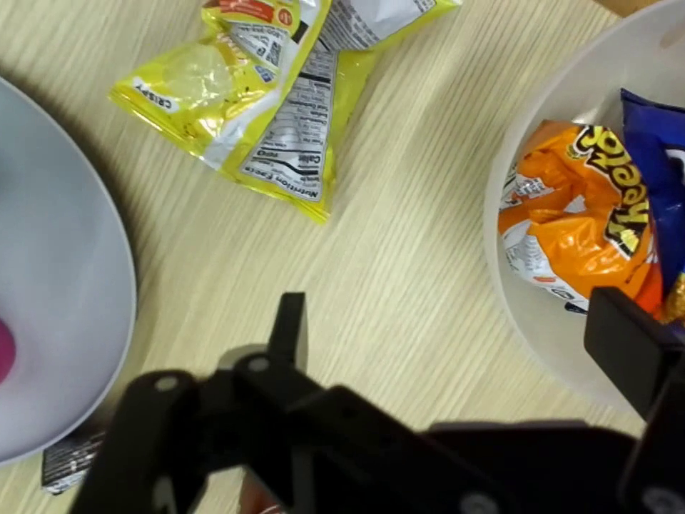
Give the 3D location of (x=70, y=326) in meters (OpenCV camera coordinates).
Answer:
(-0.171, 0.044, 0.331)

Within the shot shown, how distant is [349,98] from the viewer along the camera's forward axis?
0.286 meters

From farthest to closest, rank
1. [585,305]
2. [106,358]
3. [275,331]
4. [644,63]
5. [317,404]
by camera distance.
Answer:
[106,358] > [644,63] > [585,305] > [275,331] > [317,404]

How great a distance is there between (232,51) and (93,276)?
0.164 metres

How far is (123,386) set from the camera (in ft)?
1.152

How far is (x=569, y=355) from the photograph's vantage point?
0.289 metres

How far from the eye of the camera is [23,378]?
339 millimetres

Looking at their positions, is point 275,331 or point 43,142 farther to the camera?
point 43,142

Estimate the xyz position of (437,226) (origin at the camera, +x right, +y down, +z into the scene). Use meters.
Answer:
(0.060, -0.019, 0.328)

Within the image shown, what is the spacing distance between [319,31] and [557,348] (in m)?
0.204

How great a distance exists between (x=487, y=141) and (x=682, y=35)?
4.22 inches

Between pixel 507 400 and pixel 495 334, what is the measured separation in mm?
52

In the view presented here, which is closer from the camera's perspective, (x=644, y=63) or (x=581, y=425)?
(x=581, y=425)

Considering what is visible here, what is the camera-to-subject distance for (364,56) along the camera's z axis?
11.06 inches

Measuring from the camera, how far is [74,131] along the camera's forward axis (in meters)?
0.305

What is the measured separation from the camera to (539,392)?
0.361 meters

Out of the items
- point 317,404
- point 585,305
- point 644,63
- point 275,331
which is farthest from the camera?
point 644,63

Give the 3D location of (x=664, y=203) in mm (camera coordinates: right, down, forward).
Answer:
(158, -26, 254)

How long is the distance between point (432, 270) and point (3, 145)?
0.864 ft

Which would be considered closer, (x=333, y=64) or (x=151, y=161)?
(x=333, y=64)

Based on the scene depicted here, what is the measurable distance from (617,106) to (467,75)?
8.8 centimetres

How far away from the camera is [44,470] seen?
1.115 feet

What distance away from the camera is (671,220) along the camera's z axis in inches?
9.98
